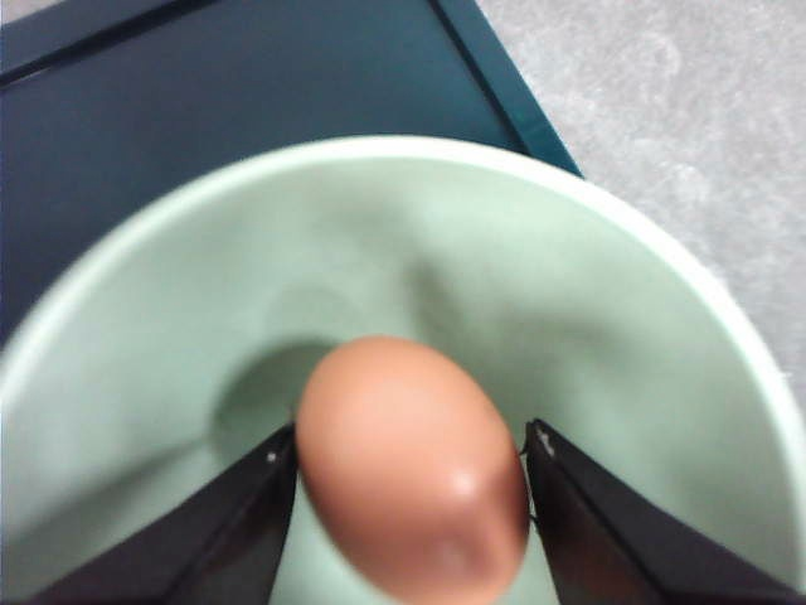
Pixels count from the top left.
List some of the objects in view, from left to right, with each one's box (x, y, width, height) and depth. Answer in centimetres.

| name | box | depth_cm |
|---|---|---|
| light green bowl | [0, 136, 806, 469] | 11.1 |
| dark blue tray | [0, 0, 577, 340] | 14.8 |

